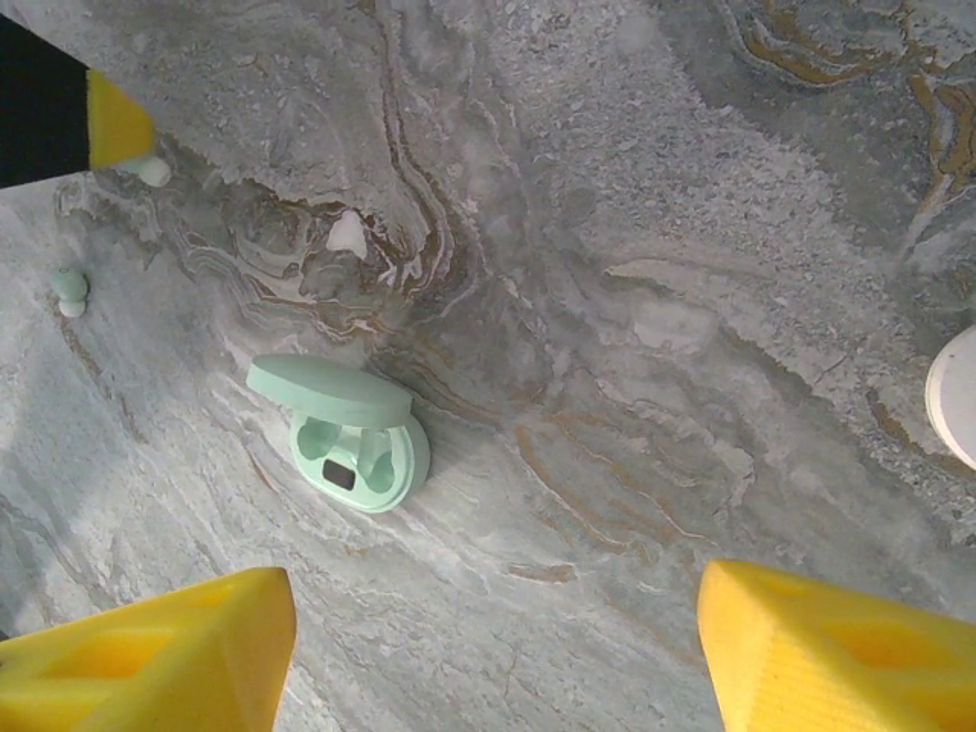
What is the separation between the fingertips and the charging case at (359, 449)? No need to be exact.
Roughly 13 centimetres
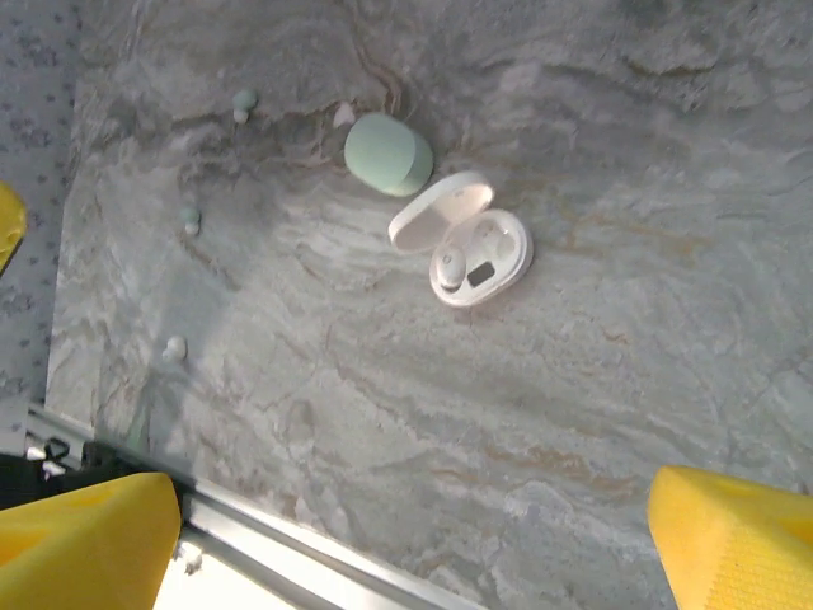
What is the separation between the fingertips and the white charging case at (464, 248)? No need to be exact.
Roughly 18 centimetres
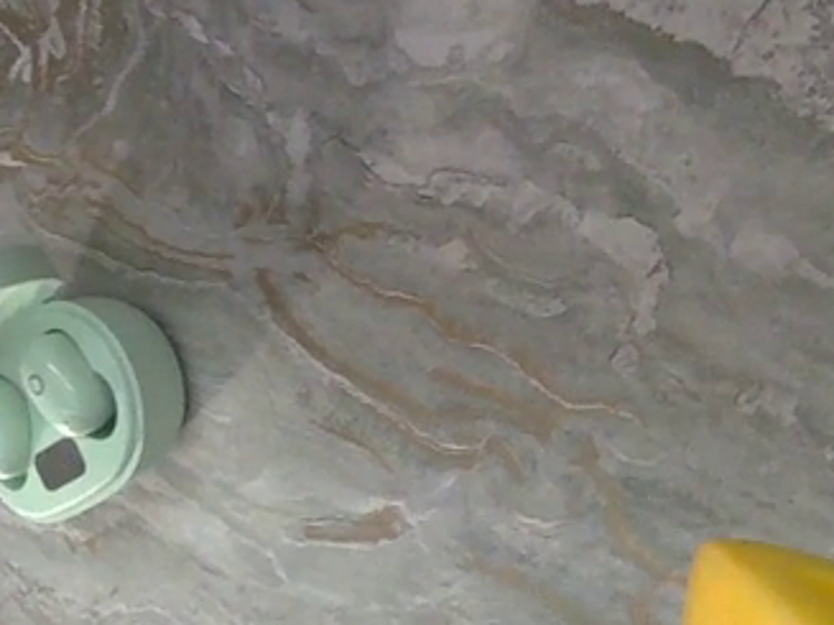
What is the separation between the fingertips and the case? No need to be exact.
Roughly 13 centimetres
